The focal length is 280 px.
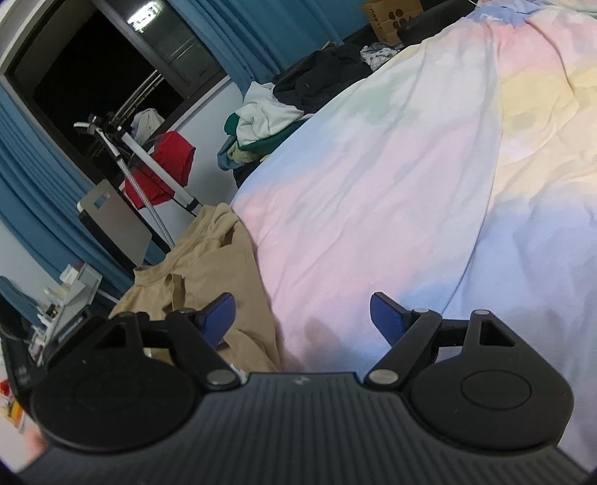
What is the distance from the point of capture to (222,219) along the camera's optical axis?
15.53 inches

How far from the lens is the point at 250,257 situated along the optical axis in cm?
32.2

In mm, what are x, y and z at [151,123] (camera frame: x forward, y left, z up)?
(1770, 1155, 832)

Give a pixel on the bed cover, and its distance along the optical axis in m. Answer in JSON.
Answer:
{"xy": [373, 194], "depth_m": 0.284}

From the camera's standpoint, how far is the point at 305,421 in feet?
0.149

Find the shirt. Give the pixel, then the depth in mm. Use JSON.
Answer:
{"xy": [212, 272], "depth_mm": 340}

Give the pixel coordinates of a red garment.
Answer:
(168, 164)

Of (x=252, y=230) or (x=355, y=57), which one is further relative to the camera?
(x=355, y=57)

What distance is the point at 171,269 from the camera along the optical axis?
0.446 metres

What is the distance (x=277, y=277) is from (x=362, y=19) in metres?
1.731

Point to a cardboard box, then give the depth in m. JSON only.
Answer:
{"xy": [392, 14], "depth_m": 1.110}

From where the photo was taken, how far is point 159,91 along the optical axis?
1686mm

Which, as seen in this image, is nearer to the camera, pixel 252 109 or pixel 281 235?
pixel 281 235

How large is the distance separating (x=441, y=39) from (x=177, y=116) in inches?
55.83

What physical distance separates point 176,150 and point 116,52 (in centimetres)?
98.6

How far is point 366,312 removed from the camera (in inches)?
7.87

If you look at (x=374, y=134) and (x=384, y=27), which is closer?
(x=374, y=134)

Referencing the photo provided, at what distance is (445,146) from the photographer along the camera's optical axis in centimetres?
26.2

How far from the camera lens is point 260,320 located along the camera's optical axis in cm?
24.9

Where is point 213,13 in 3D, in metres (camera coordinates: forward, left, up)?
(1.064, 0.470, 1.152)

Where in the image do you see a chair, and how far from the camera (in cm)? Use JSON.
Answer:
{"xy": [115, 220], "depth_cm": 92.0}

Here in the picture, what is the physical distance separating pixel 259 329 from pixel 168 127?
152.9 centimetres
